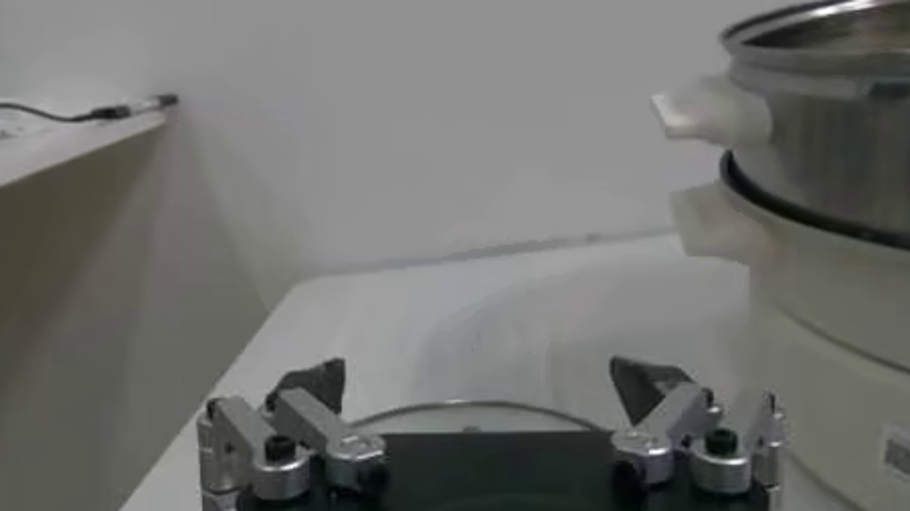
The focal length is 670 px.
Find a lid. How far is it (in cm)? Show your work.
Position in the image: (453, 415)
Endpoints: (366, 417), (569, 415)
Size in pixels = √((569 − 366)² + (417 − 415)²) = 203 px
Physical size ≈ 13.9 cm
Distance from the camera = focal length × physical size ÷ size in pixels = 670 × 13.9 ÷ 203 = 45.9 cm
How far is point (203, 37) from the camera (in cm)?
69.1
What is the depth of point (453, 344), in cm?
54.5
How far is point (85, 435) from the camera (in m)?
0.881
